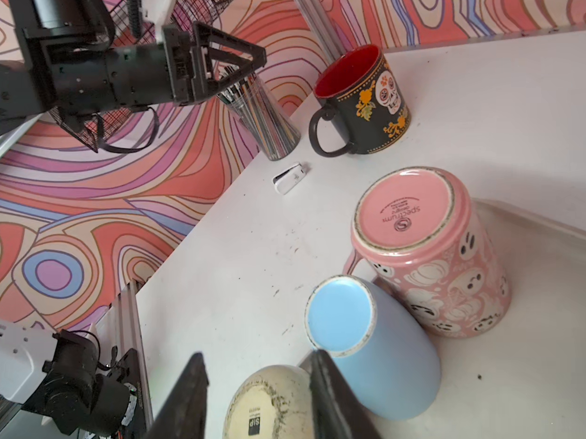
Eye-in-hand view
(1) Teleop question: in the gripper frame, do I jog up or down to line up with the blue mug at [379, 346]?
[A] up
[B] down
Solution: [B]
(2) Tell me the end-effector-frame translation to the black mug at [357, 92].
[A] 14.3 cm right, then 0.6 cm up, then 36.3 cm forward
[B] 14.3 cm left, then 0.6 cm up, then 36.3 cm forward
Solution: [A]
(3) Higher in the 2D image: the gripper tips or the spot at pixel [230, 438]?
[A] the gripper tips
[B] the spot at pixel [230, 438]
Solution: [A]
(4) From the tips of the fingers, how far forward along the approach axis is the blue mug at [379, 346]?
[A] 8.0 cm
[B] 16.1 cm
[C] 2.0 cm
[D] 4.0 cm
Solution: [A]
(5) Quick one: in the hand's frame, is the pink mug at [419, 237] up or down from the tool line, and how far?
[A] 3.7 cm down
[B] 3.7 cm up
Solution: [A]
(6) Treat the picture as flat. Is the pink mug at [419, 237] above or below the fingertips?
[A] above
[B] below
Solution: [A]
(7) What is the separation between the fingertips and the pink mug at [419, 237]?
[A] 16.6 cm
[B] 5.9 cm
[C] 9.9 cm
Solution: [A]
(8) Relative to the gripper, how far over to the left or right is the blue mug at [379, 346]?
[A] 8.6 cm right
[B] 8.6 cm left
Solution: [A]
